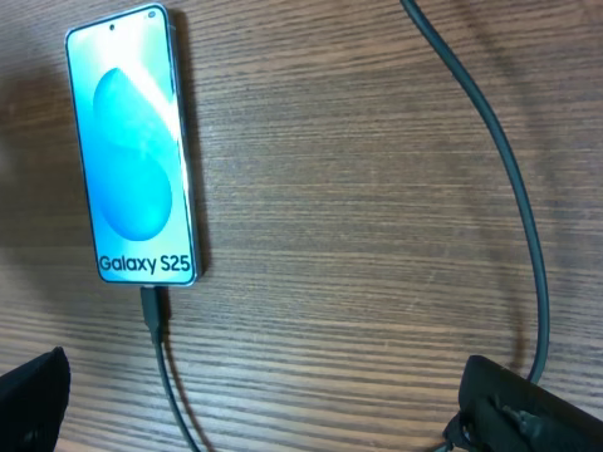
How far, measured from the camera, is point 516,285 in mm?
182

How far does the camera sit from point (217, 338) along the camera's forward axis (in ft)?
0.738

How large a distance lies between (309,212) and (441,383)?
0.101m

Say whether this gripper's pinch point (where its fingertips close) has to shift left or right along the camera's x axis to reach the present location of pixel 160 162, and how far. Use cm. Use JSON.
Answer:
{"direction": "left", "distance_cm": 6.6}

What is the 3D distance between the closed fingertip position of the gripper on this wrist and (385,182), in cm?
11.9

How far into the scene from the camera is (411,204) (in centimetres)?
18.8

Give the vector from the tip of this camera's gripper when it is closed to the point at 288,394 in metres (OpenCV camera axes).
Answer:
(0.001, 0.056, 0.124)

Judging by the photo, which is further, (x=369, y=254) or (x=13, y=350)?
(x=13, y=350)

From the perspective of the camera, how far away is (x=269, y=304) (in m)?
0.214

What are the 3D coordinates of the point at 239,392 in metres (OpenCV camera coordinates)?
(-0.035, 0.093, 0.226)

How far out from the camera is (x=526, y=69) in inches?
6.68

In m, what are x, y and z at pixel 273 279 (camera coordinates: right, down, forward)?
(-0.015, 0.028, 0.211)

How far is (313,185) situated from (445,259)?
0.225ft

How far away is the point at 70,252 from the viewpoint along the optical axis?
24.4 centimetres

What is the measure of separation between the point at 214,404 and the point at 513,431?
18.9cm

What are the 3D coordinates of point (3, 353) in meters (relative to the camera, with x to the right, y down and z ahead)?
(-0.216, 0.093, 0.275)

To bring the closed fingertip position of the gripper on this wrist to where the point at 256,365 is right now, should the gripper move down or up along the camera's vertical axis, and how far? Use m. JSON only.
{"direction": "down", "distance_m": 0.042}

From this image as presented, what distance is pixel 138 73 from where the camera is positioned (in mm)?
204

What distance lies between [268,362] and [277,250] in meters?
0.062

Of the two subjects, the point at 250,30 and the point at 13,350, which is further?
the point at 13,350

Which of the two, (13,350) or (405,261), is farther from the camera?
(13,350)

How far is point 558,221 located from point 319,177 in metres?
0.101

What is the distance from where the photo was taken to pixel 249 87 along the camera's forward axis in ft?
0.655

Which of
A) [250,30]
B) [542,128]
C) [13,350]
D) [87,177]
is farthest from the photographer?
[13,350]

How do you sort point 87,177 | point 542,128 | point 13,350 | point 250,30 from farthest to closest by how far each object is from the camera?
point 13,350 > point 87,177 > point 250,30 > point 542,128

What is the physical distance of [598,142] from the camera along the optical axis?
167 millimetres

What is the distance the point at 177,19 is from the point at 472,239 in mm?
179
